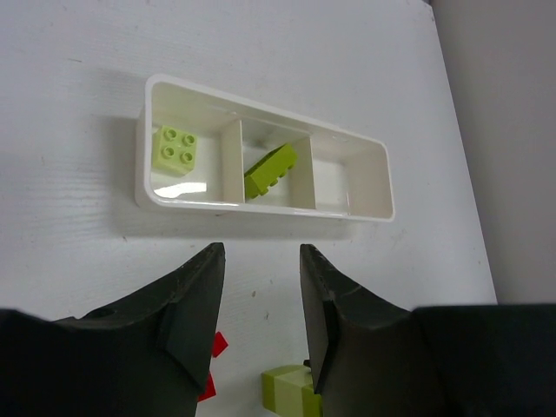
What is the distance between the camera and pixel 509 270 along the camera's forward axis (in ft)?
2.265

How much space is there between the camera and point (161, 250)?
28.3cm

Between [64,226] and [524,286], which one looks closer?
[64,226]

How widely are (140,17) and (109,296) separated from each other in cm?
24.6

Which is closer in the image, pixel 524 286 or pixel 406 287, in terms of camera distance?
pixel 406 287

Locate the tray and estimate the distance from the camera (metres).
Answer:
(373,187), 0.414 metres

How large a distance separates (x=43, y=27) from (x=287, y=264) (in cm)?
29.2

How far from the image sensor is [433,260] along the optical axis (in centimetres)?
54.6

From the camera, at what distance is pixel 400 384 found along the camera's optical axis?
4.5cm

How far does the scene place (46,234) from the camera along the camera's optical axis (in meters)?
0.236

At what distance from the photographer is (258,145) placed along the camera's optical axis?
35.8cm

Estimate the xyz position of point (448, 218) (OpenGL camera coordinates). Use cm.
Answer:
(30.1, -0.9, -60.2)

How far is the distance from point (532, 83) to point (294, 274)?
0.618 metres

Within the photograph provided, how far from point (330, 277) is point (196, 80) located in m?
0.291

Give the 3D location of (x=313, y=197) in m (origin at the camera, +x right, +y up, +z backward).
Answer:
(0.034, 0.016, -0.347)

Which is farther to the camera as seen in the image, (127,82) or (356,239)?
(356,239)

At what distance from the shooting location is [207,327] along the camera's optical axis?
0.362ft

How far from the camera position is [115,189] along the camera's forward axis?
270 mm
